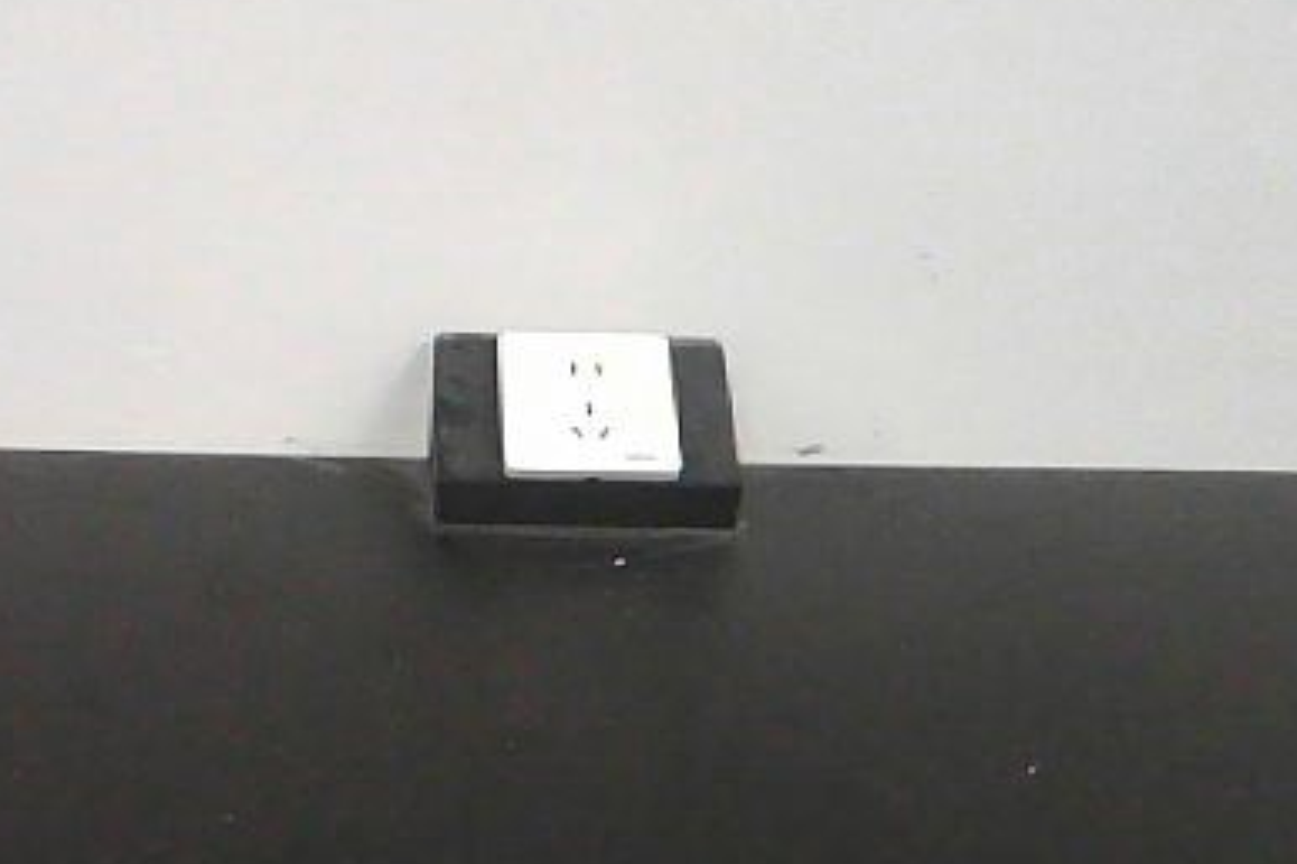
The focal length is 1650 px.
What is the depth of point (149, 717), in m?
0.620
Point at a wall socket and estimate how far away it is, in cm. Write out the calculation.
Location: (589, 395)
Edges: (502, 406), (673, 406)
Size in pixels = 673 - 502 = 171 px
Real size ≈ 8.4 cm
Distance = focal length · real size / size in pixels = 1650 · 8.4 / 171 = 81.1 cm
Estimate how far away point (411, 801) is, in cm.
57.3
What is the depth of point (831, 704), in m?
0.646
